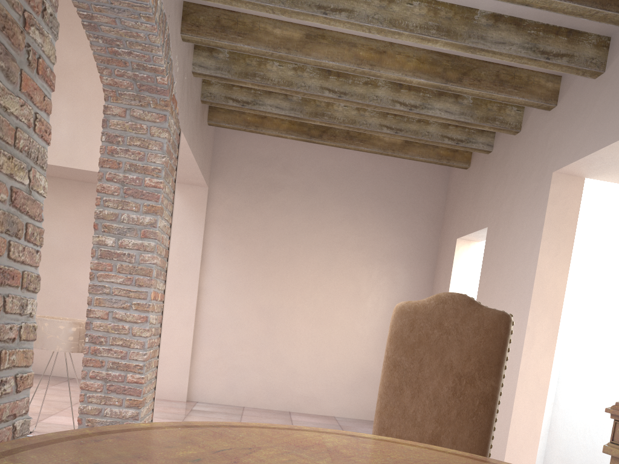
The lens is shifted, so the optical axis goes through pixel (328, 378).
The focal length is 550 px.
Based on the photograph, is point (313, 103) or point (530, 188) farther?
point (313, 103)

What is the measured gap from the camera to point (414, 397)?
213cm

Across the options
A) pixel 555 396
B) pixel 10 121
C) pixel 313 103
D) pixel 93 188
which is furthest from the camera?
pixel 555 396

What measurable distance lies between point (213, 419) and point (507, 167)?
11.0 feet

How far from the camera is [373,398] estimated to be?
616 cm

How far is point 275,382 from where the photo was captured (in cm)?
601

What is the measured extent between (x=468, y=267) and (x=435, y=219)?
82 cm

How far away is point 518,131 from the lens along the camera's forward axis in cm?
427

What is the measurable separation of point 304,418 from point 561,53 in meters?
3.81

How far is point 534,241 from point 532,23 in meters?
1.31

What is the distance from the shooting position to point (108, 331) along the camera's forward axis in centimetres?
351

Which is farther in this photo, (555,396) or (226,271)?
(555,396)

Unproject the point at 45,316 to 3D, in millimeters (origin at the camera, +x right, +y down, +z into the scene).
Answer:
(-1959, -425, 3792)

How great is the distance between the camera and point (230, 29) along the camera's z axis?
345 centimetres

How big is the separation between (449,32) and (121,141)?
6.68 ft

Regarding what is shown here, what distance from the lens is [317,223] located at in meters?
5.86

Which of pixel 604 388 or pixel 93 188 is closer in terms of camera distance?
pixel 93 188

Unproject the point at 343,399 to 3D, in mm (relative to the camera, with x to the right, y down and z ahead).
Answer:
(167, 231, 6118)

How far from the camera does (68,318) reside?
3893 millimetres

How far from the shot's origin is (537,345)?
151 inches

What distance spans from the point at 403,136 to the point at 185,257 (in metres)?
2.47

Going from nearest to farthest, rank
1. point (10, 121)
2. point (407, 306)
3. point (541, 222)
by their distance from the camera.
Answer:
1. point (10, 121)
2. point (407, 306)
3. point (541, 222)

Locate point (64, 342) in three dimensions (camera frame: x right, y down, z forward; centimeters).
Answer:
(-171, -23, 356)
